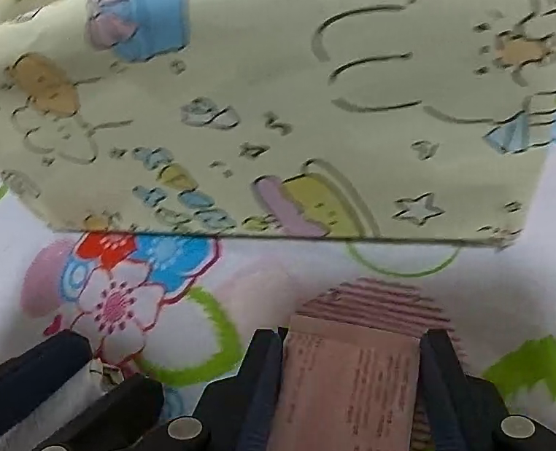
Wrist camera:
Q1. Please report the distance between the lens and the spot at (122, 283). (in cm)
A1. It's roughly 16.5 cm from the lens.

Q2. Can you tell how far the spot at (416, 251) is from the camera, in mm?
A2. Estimated at 145 mm.

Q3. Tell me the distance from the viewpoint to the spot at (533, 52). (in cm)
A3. About 7.8 cm from the camera.

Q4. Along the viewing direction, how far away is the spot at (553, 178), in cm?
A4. Its depth is about 14.9 cm.

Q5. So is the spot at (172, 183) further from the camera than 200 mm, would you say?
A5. No.

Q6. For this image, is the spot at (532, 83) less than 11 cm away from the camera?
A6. Yes.

